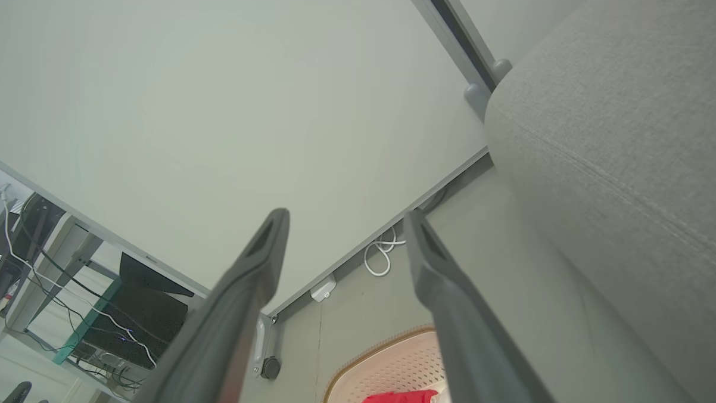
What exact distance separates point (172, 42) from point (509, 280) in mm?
843

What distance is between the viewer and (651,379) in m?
0.362

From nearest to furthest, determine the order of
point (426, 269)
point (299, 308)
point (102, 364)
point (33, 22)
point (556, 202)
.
point (426, 269)
point (556, 202)
point (33, 22)
point (299, 308)
point (102, 364)

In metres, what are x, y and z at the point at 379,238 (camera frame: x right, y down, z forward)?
(0.070, 0.122, 0.970)

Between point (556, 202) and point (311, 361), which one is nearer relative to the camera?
point (556, 202)

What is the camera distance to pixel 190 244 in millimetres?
838

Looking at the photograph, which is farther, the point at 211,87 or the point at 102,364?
the point at 102,364

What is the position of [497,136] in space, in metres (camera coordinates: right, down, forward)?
(0.183, -0.085, 0.387)

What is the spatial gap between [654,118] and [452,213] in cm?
62.6

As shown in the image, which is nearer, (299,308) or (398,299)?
(398,299)

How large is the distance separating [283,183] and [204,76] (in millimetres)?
301

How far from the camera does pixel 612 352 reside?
0.409 m

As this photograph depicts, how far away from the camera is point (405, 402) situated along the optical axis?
52.2cm

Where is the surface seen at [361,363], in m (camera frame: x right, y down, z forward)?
(0.006, 0.293, 0.520)

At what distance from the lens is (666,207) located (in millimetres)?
180

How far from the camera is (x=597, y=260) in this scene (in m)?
0.265

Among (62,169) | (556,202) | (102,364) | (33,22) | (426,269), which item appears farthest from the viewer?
(102,364)

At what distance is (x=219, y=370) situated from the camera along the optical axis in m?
0.057

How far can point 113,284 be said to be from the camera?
1.431 metres

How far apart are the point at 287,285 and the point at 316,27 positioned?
0.741 meters

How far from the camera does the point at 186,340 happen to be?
0.060m

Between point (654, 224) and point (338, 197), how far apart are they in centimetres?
66.7

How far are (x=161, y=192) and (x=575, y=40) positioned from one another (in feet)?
2.912
